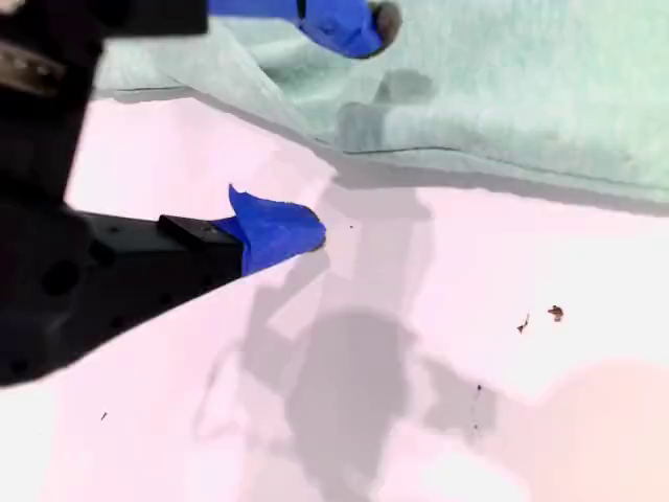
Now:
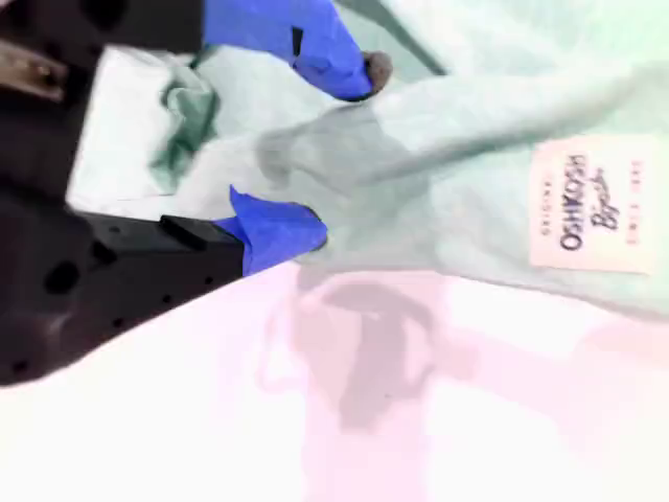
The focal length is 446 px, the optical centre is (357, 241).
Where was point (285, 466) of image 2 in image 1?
[249, 379]
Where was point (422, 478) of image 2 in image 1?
[399, 367]
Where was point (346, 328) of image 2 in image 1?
[341, 227]
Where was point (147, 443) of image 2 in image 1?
[96, 377]
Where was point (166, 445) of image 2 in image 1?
[118, 375]
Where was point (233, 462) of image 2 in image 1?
[190, 384]
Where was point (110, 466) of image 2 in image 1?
[44, 410]
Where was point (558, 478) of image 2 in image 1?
[544, 343]
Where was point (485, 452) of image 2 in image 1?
[469, 328]
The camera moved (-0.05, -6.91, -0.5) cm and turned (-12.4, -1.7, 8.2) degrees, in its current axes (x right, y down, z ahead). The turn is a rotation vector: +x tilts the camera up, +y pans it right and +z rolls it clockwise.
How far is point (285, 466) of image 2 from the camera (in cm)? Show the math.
In image 1: (249, 379)
Lens distortion: too large to triangulate
Depth by eye ≈ 16.7 cm
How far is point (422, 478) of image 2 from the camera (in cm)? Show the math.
In image 1: (399, 367)
Lens distortion: too large to triangulate
Depth by eye ≈ 13.7 cm
